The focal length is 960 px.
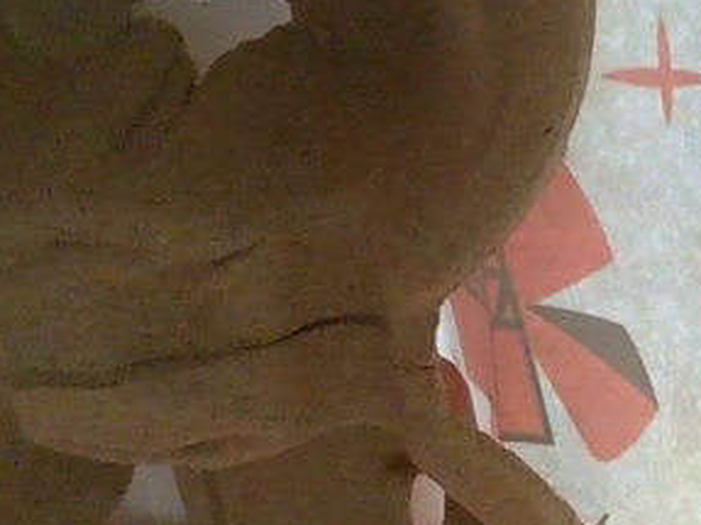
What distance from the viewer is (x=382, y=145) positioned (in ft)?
0.353

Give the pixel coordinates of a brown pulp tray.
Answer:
(108,150)

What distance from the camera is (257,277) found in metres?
0.107

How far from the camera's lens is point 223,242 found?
4.11 inches

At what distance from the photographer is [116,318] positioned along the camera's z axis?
0.108m

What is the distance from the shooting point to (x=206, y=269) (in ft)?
0.347

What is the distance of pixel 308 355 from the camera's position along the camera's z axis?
0.109 m

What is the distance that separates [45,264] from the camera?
107 millimetres
